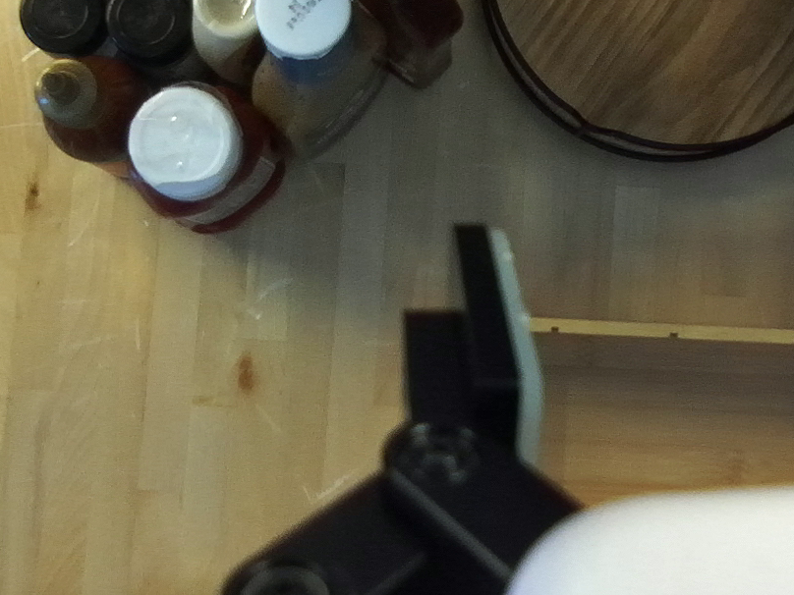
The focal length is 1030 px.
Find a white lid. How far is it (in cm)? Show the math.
Pixel: (183, 136)
Endpoints: (137, 111), (233, 175)
Size in pixels = √((233 − 137)² + (175 − 111)²) = 115 px
Physical size ≈ 5.5 cm
Depth = focal length × physical size ÷ size in pixels = 1030 × 5.5 ÷ 115 = 49.3 cm
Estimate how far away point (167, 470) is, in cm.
63.4
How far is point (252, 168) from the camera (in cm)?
54.2
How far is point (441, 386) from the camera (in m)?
0.135
